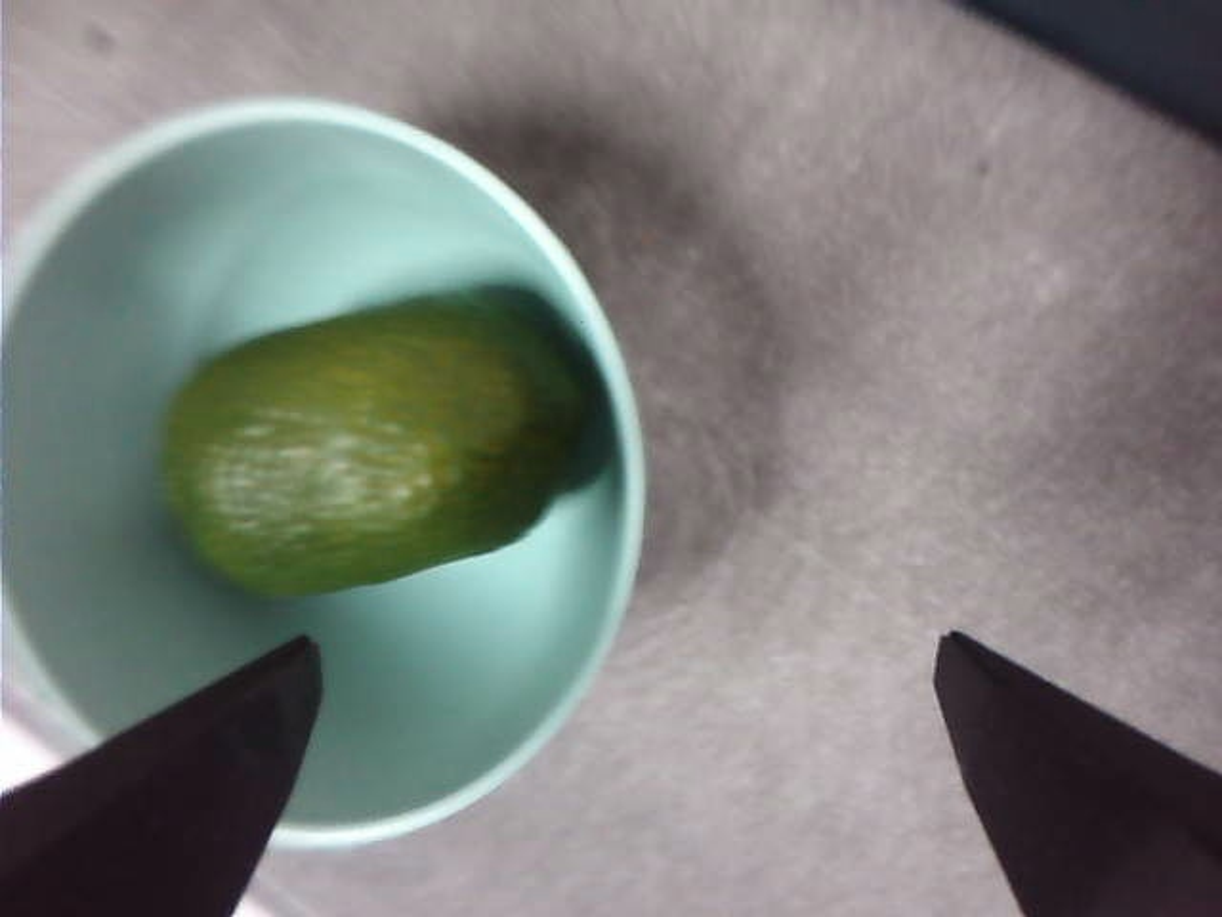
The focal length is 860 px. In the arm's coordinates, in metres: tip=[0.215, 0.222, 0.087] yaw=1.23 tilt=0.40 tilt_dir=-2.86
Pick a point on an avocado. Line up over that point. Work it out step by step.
Avocado: pixel (373, 469)
Where the gripper would land: (700, 581)
Gap right in the picture ≈ -0.045 m
Gap up in the picture ≈ 0.025 m
Picture right, in the arm's axes = (cos(yaw), sin(yaw)) = (cos(1.23), sin(1.23)) = (0.334, 0.942)
Picture up, in the arm's axes = (-sin(yaw), cos(yaw)) = (-0.942, 0.334)
Move = gap right × picture right + gap up × picture up = -0.045 × (0.334, 0.942) + 0.025 × (-0.942, 0.334) = (-0.039, -0.034) m
Goal = tip + move = (0.215, 0.222) + (-0.039, -0.034) = (0.176, 0.188) m
Length of the move = √((-0.039)² + (-0.034)²) = 0.052 m
Already lined up (within 0.02 m)? 0.052 ≥ 0.02, so no
